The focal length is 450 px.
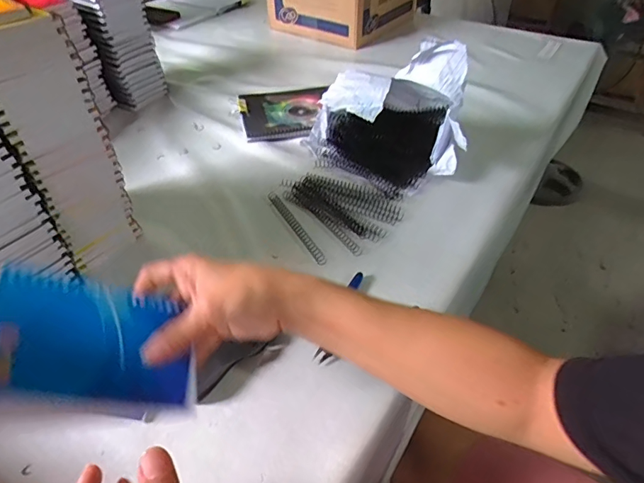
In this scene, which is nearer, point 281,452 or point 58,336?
point 58,336

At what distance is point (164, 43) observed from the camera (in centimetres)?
104.4

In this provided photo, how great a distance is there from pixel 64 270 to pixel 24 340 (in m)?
0.237

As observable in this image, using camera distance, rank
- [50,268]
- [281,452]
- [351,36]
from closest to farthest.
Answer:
[281,452] → [50,268] → [351,36]

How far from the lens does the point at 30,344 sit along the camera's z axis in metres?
0.283

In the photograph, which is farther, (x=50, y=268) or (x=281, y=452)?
(x=50, y=268)

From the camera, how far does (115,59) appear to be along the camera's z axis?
2.558 feet

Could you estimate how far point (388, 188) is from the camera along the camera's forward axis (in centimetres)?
63.6

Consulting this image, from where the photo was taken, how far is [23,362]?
0.911 ft

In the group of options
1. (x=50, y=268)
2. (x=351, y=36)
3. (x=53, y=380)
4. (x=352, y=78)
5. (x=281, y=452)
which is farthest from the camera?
(x=351, y=36)

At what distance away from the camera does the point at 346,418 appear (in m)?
0.397

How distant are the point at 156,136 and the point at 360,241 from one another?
42.6 cm

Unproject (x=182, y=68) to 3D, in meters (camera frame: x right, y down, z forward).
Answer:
(-0.304, -0.377, 0.986)

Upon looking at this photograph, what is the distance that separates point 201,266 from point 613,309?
166.0 centimetres

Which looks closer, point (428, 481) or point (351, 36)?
point (428, 481)

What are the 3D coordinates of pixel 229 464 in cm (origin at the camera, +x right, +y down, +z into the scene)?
(-7.7, 18.5, 37.5)

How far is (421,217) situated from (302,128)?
0.264 meters

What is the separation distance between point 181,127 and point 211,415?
538 millimetres

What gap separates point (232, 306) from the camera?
319 millimetres

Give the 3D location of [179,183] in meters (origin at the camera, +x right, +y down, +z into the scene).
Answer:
(-0.207, -0.085, 0.659)

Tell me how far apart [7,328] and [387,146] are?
523mm

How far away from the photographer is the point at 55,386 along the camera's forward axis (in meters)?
0.281

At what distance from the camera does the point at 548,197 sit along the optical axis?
5.990 ft
